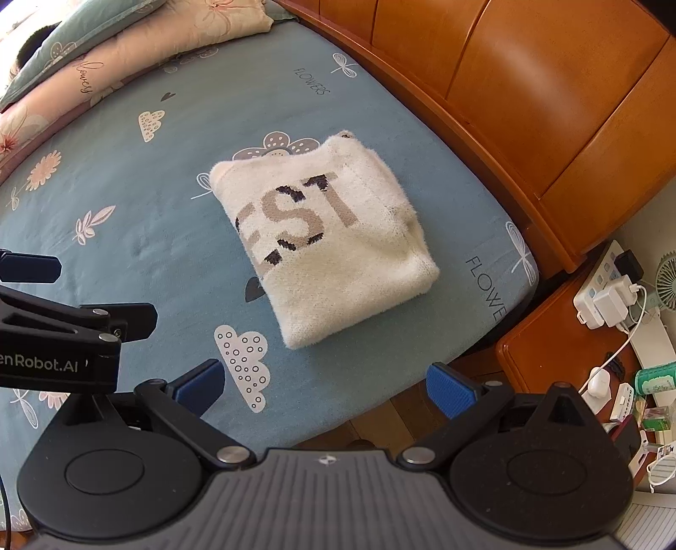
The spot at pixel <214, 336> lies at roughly 43.2 cm from the camera.
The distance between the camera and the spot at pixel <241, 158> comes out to 54.0 cm.
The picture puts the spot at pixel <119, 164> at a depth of 54.3 cm.
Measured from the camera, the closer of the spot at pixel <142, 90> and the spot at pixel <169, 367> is the spot at pixel <169, 367>.
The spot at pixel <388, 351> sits 42.7 cm from the camera.
